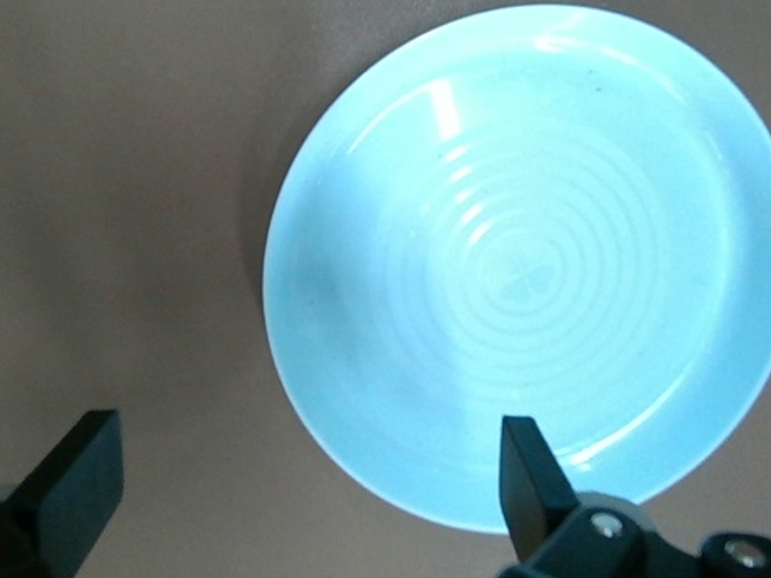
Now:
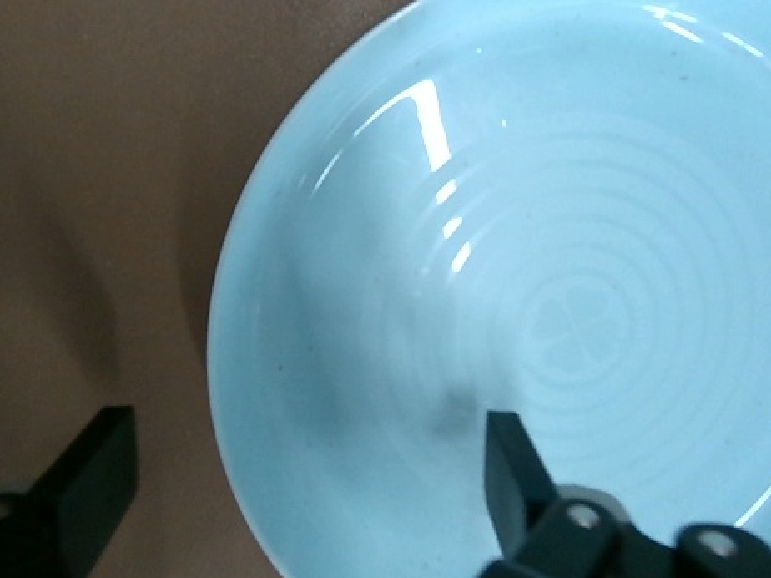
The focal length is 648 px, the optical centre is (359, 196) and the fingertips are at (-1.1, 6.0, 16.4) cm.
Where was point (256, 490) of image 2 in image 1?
[300, 387]
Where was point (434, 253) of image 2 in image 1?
[420, 219]
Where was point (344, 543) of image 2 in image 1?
[361, 427]
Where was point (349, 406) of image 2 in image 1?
[361, 330]
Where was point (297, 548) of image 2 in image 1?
[330, 431]
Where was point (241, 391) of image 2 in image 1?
[287, 319]
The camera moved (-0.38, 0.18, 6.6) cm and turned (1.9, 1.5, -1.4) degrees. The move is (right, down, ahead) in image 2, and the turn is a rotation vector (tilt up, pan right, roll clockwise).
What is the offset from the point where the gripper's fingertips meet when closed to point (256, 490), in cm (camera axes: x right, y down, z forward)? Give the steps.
In image 1: (300, 387)
Lens distortion: small
With the camera's turn undone = (300, 387) rotated by (-1.9, -1.5, 1.4) degrees = (277, 409)
Shift in y = 409 − 490 = -81 px
Pixels from centre = 409 − 196 = 213 px
Depth = (focal length × move down − pixels from centre × move ahead) ÷ shift = (648 × 0.18 − 213 × 6.6) ÷ (-81) = (116.64 − 1405.8) ÷ (-81) = -1289.16 ÷ (-81) = 15.9 cm
Right of the camera = (x − centre x) × depth ÷ focal length = (256 − 359) × 15.9 ÷ 648 = -2.5 cm
Down from the camera = (y − centre y) × depth ÷ focal length = (490 − 196) × 15.9 ÷ 648 = 7.2 cm
From the fingertips = (right, down, depth) − fingertips = (-2.5, 7.2, 15.9) − (-1.1, 6.0, 16.4) = (-1.4, 1.2, -0.5) cm
Would closing now pinch that exact spot? maybe
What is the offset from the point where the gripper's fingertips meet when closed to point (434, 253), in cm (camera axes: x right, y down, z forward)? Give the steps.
In image 1: (420, 219)
Lens distortion: small
With the camera's turn undone = (420, 219) rotated by (-1.9, -1.5, 1.4) degrees = (402, 242)
Shift in x = 402 − 434 = -32 px
Pixels from centre = 402 − 359 = 43 px
Depth = (focal length × move right − pixels from centre × move ahead) ÷ shift = (648 × (-0.38) − 43 × 6.6) ÷ (-32) = (-246.24 − 283.8) ÷ (-32) = -530.04 ÷ (-32) = 16.6 cm
Right of the camera = (x − centre x) × depth ÷ focal length = (434 − 359) × 16.6 ÷ 648 = 1.9 cm
Down from the camera = (y − centre y) × depth ÷ focal length = (253 − 196) × 16.6 ÷ 648 = 1.5 cm
From the fingertips = (right, down, depth) − fingertips = (1.9, 1.5, 16.6) − (-1.1, 6.0, 16.4) = (3.0, -4.5, 0.2) cm
Would closing now pinch that exact spot? no
